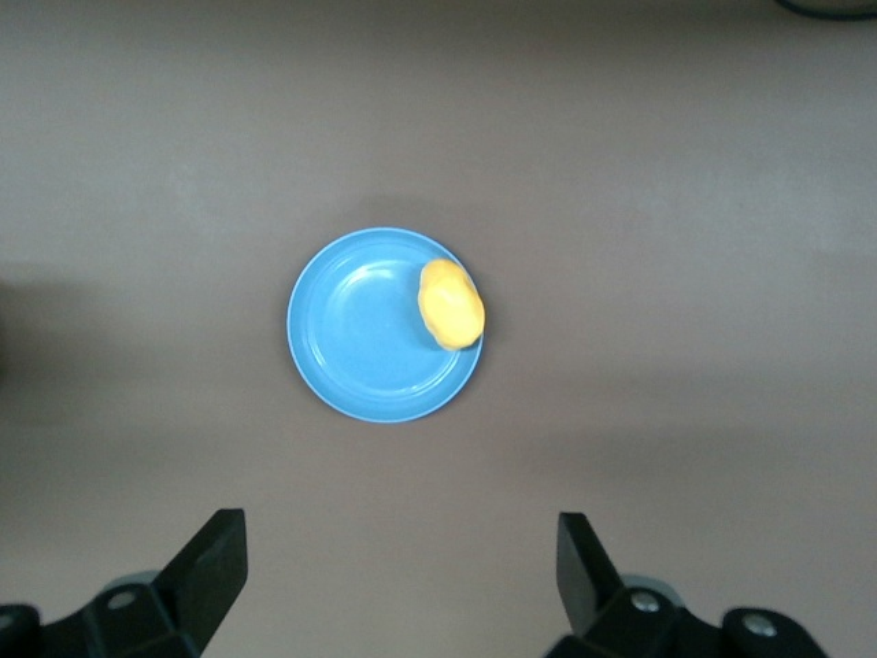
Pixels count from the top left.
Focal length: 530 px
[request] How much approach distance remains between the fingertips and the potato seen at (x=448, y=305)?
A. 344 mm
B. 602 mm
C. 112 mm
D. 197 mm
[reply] A
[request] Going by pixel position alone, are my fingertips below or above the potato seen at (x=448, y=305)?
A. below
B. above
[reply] A
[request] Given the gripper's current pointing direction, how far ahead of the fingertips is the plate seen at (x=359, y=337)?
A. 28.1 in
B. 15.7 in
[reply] B
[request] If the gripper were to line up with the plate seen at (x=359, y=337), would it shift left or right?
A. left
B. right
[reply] A
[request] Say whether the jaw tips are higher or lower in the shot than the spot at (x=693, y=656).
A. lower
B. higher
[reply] B
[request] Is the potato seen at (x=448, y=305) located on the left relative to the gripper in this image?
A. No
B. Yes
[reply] A
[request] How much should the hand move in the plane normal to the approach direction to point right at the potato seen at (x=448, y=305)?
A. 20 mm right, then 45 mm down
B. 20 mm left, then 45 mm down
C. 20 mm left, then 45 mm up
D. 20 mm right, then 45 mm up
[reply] D
